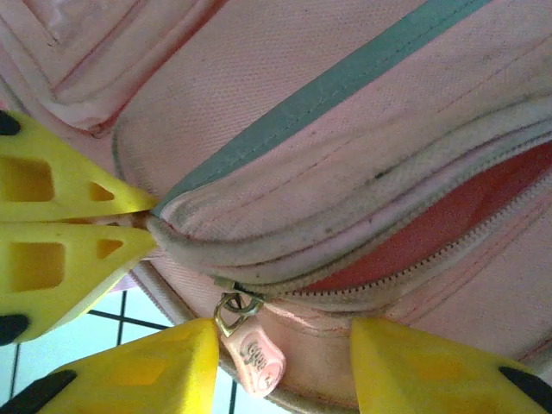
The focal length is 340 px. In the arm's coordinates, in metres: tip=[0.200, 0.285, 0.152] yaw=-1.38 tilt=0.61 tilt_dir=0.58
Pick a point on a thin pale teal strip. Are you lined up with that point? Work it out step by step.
Thin pale teal strip: pixel (302, 107)
Going straight down, the gripper lands at: (284, 335)
Gap right in the image ~ 0.008 m
Gap up in the image ~ 0.063 m
Image right, in the arm's axes = (cos(yaw), sin(yaw)) = (cos(-1.38), sin(-1.38)) = (0.190, -0.982)
Image up, in the arm's axes = (-sin(yaw), cos(yaw)) = (0.982, 0.190)
Move = gap right * image right + gap up * image up = 0.008 * (0.190, -0.982) + 0.063 * (0.982, 0.190) = (0.063, 0.004) m
New position = tip + move = (0.200, 0.285) + (0.063, 0.004) = (0.263, 0.289) m
Distance to move = sqrt(0.063**2 + 0.004**2) = 0.063 m
Lined up (within 0.02 m)? 0.063 >= 0.02, so no
